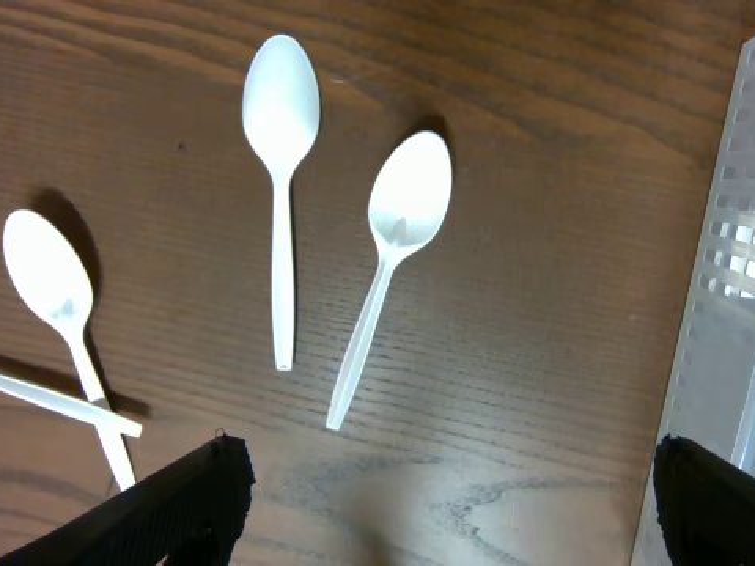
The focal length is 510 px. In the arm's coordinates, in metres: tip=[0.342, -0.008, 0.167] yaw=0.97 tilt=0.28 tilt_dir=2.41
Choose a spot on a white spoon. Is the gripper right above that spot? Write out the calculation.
White spoon: pixel (51, 280)
Spot straight below the gripper: (433, 286)
Offset right in the picture ≈ -0.194 m
Offset up in the picture ≈ 0.004 m
Picture right, in the arm's axes = (cos(yaw), sin(yaw)) = (cos(0.97), sin(0.97)) = (0.565, 0.825)
Picture up, in the arm's axes = (-sin(yaw), cos(yaw)) = (-0.825, 0.565)
Move = offset right · picture right + offset up · picture up = -0.194 · (0.565, 0.825) + 0.004 · (-0.825, 0.565) = (-0.113, -0.158) m
Target = tip + move = (0.342, -0.008) + (-0.113, -0.158) = (0.229, -0.166) m
Length of the move = √((-0.113)² + (-0.158)²) = 0.194 m
Lined up (within 0.02 m)? 0.194 ≥ 0.02, so no
